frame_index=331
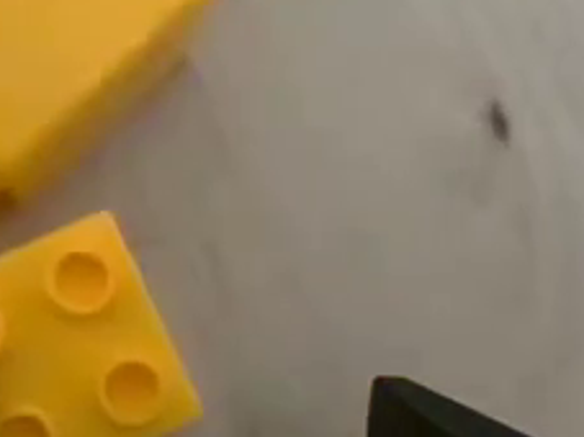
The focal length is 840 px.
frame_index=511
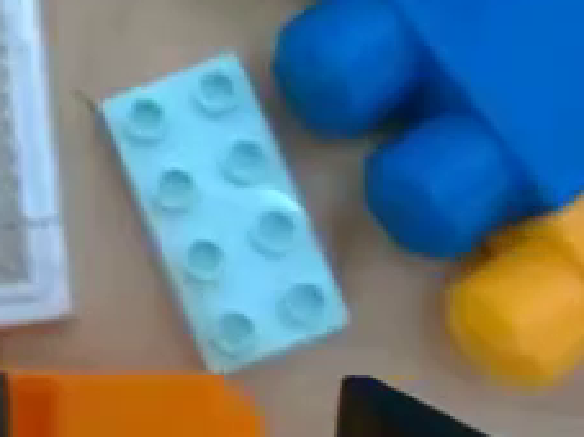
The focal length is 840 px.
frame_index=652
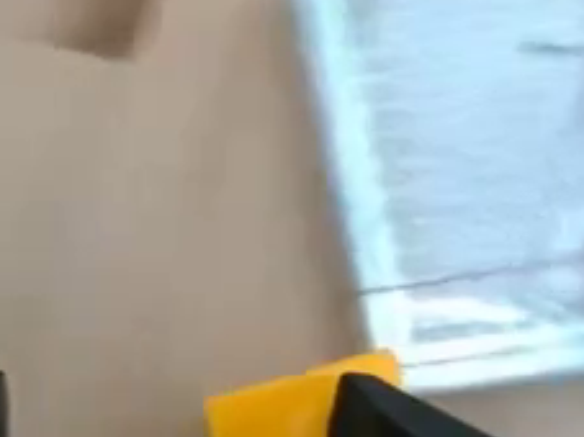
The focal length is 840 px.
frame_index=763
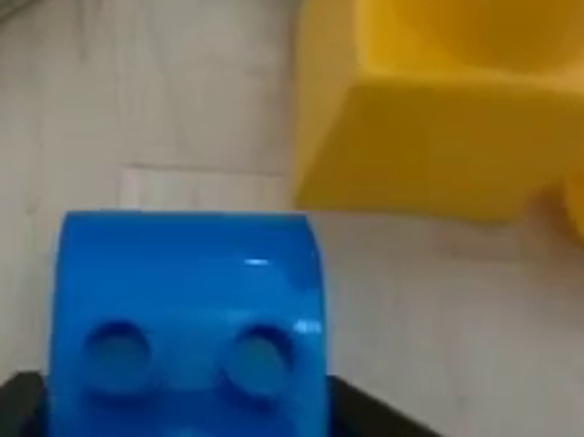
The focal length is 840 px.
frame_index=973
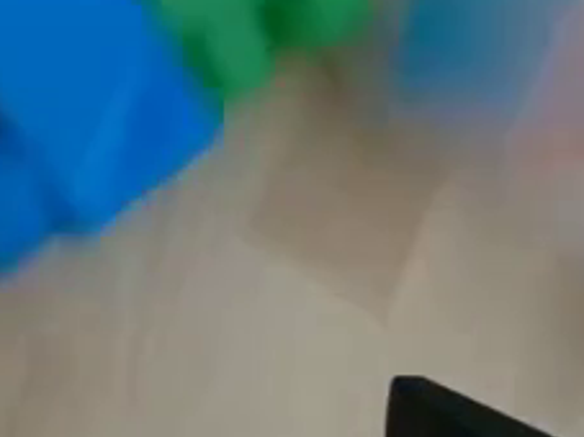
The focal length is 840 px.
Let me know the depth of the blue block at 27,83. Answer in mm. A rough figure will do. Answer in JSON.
{"answer_mm": 145}
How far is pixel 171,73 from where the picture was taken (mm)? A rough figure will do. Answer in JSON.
{"answer_mm": 160}
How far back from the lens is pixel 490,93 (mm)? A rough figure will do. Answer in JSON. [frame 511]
{"answer_mm": 162}
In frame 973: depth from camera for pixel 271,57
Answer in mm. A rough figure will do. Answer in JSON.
{"answer_mm": 183}
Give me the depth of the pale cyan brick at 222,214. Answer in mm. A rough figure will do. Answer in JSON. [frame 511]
{"answer_mm": 173}
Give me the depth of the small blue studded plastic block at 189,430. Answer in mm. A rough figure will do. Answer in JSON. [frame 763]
{"answer_mm": 91}
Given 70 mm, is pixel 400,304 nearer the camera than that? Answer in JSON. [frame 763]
{"answer": false}
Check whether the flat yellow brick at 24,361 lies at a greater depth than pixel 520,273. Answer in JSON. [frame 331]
{"answer": false}
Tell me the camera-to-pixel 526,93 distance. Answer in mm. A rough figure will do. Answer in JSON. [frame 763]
{"answer_mm": 96}
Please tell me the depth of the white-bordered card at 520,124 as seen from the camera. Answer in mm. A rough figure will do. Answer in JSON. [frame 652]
{"answer_mm": 140}
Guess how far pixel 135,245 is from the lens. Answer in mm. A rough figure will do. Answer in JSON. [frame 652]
{"answer_mm": 138}
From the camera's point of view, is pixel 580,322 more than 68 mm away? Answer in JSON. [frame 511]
{"answer": true}
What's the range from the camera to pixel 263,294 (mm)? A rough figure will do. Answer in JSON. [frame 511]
{"answer_mm": 173}
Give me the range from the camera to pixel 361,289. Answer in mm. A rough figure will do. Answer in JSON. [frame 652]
{"answer_mm": 138}
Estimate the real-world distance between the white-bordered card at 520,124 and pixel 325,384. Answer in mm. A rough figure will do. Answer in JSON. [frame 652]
{"answer_mm": 54}
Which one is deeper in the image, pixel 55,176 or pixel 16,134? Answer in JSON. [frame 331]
{"answer": "pixel 55,176"}
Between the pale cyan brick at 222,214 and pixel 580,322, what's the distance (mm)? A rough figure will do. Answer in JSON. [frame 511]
{"answer_mm": 68}
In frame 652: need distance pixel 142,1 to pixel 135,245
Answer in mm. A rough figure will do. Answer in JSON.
{"answer_mm": 43}
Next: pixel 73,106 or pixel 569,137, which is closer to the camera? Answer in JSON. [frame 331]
{"answer": "pixel 73,106"}
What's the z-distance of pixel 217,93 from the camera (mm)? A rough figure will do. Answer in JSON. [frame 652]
{"answer_mm": 144}
